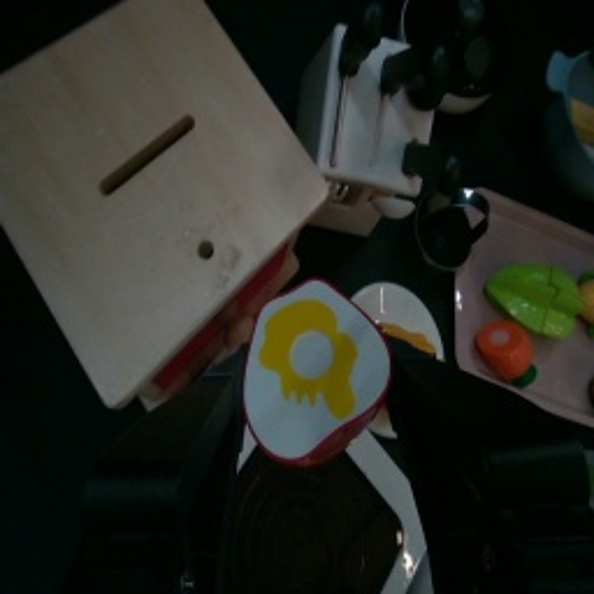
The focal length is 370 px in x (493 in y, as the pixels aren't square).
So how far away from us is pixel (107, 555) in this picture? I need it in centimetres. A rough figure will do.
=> 7
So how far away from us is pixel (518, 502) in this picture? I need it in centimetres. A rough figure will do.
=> 7
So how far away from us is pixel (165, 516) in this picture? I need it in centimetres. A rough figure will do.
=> 7
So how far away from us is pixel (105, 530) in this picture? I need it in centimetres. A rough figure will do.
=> 7
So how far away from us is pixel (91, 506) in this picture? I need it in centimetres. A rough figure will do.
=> 7
